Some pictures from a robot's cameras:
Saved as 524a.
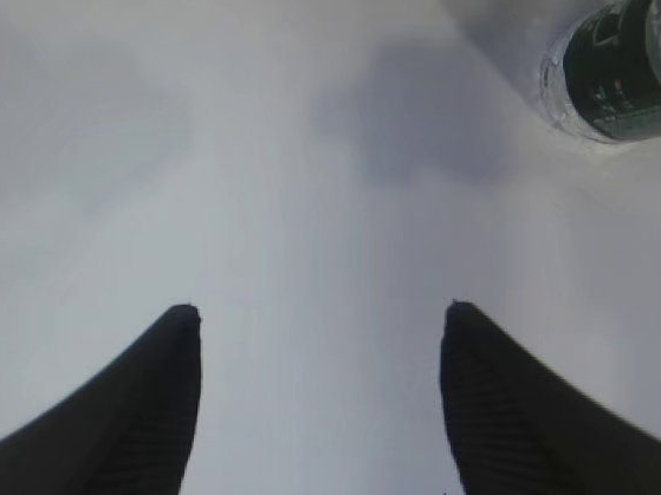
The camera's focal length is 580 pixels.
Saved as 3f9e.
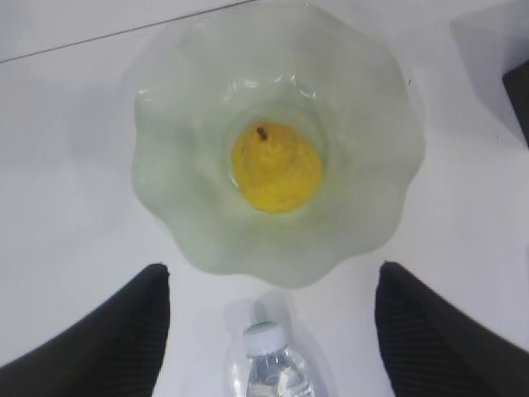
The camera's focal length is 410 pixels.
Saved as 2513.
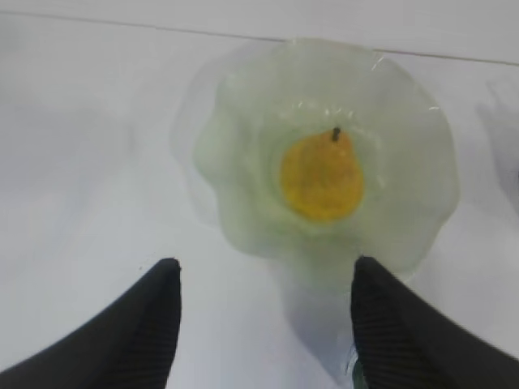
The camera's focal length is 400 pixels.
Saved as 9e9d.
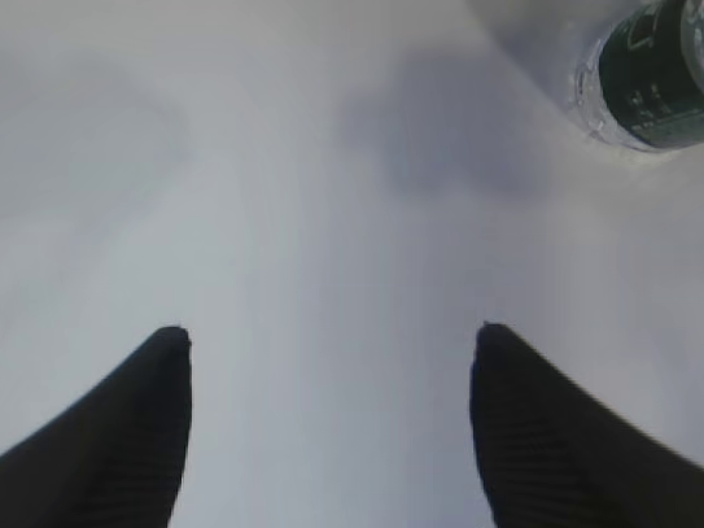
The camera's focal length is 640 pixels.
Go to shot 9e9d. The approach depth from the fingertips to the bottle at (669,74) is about 11.5 cm.
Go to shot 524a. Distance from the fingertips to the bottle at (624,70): 15.8 cm.
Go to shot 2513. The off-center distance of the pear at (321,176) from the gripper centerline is 4.2 cm right.
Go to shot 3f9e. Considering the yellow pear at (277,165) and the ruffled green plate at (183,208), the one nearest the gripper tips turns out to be the yellow pear.
